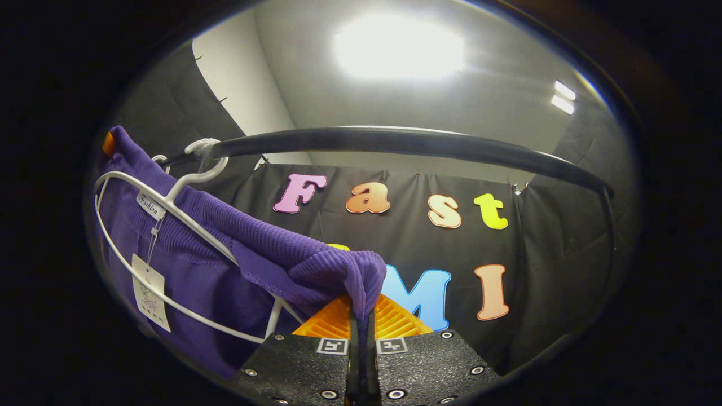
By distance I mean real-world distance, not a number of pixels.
How far apart, point to point, are pixel (250, 106) and pixel (293, 199)? Reply in plain English.
About 55.4 inches, straight-line.
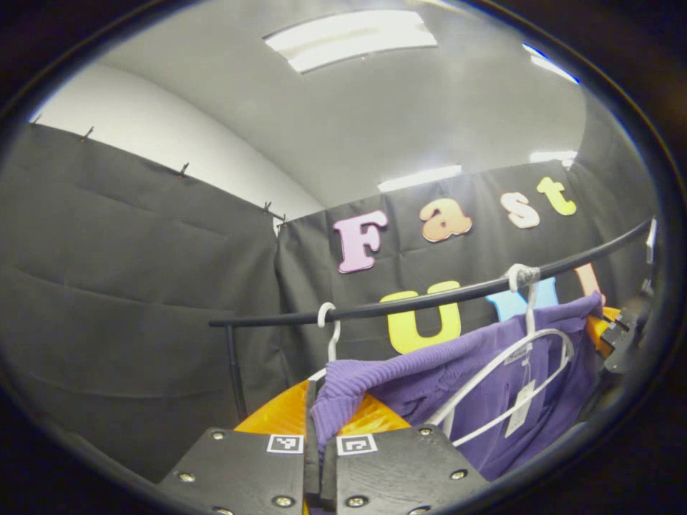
How far apart, point to point, are the purple sweater located at (466, 372) and pixel (398, 260)? Reply in plain English.
About 32.3 inches, straight-line.
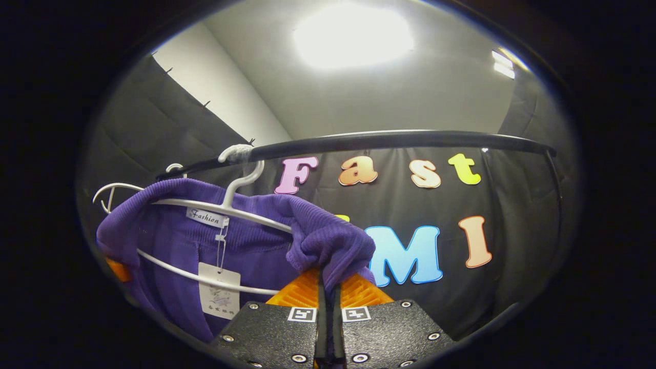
How far apart, point to point, are pixel (393, 122) and pixel (455, 223)? Reply in plain English.
About 75.1 inches, straight-line.
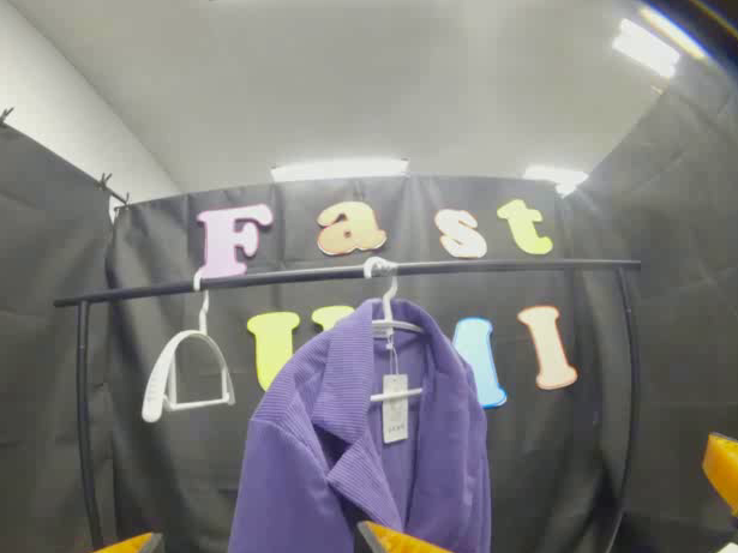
How far apart, point to point, are the black rail located at (343, 274) and pixel (41, 394)? Reply in plain English.
About 36.3 inches, straight-line.
